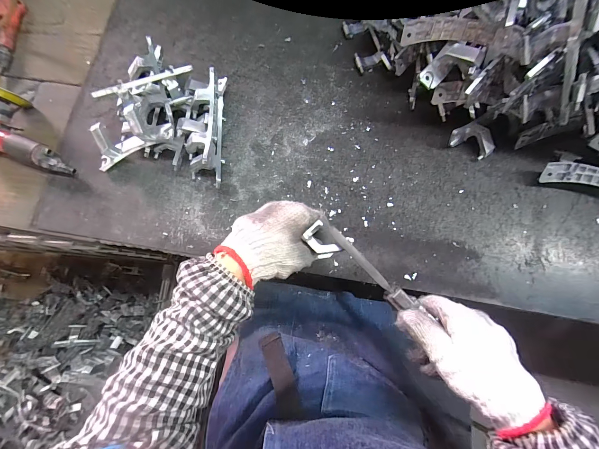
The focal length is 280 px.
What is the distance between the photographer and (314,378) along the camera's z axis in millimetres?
410

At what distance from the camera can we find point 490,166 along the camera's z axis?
1.451 ft

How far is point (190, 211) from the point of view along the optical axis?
45.3 centimetres

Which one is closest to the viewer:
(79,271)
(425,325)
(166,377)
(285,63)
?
(166,377)

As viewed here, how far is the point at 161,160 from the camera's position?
1.538 ft

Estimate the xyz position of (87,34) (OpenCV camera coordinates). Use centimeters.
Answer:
(-40.8, -36.6, 53.8)

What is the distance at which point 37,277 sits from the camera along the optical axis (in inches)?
39.74

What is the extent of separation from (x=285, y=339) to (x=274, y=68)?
0.47m

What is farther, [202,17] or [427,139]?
[202,17]

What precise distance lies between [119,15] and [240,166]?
395mm

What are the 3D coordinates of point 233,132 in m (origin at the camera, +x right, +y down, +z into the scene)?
(-0.111, -0.155, 0.473)

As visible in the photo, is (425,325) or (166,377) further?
(425,325)

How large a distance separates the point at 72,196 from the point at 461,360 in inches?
23.32

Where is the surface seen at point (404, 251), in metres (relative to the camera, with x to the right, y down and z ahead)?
(0.161, 0.041, 0.428)

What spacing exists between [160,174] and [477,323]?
19.19 inches

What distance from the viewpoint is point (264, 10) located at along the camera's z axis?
0.53 metres

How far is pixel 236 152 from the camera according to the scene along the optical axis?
1.526ft

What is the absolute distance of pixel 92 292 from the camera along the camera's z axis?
34.49 inches

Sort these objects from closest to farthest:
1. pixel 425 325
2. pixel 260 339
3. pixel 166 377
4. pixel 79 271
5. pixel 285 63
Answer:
pixel 166 377
pixel 425 325
pixel 260 339
pixel 285 63
pixel 79 271

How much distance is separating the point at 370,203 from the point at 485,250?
0.18 meters

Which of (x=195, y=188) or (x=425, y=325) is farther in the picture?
(x=195, y=188)

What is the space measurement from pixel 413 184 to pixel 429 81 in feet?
0.47

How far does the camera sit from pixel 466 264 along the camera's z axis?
415 millimetres
